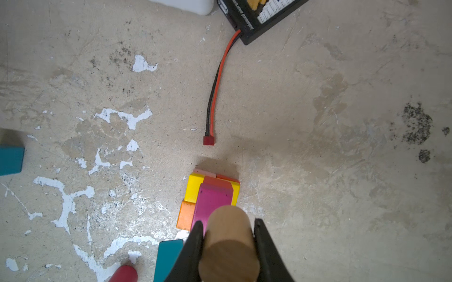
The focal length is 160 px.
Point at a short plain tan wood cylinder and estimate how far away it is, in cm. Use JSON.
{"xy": [229, 261], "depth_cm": 7.4}
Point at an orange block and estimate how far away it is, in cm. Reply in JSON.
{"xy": [187, 207], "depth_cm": 17.5}
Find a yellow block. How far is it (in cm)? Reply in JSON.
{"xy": [195, 178], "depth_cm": 17.6}
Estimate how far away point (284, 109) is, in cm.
21.4
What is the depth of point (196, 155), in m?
0.206
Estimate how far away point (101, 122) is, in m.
0.199
